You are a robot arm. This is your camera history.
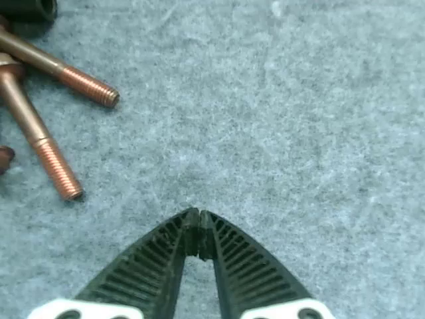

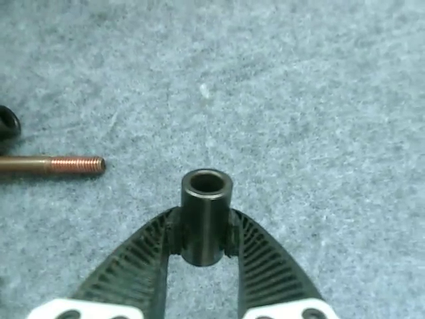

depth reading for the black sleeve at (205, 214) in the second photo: 101mm.
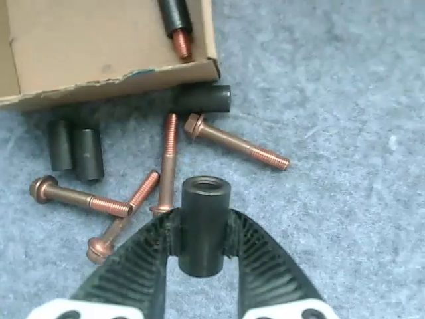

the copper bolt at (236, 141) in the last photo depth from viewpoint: 202mm.
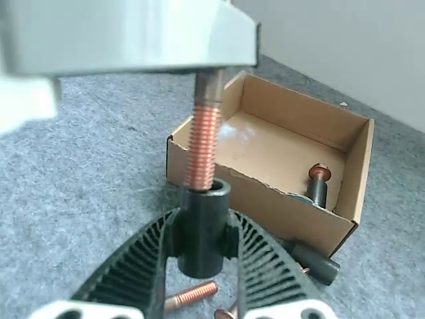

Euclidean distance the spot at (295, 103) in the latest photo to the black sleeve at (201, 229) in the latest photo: 263mm.
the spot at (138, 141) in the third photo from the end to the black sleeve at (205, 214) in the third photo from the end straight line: 85mm.
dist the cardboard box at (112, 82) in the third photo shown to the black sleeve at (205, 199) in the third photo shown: 101mm.
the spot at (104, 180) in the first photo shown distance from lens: 140mm.
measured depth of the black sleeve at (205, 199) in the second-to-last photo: 102mm.
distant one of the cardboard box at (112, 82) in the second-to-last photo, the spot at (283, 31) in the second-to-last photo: The spot at (283, 31) in the second-to-last photo.
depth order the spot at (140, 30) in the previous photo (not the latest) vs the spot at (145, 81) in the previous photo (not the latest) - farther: The spot at (140, 30) in the previous photo (not the latest).
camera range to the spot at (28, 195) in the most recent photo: 239mm.
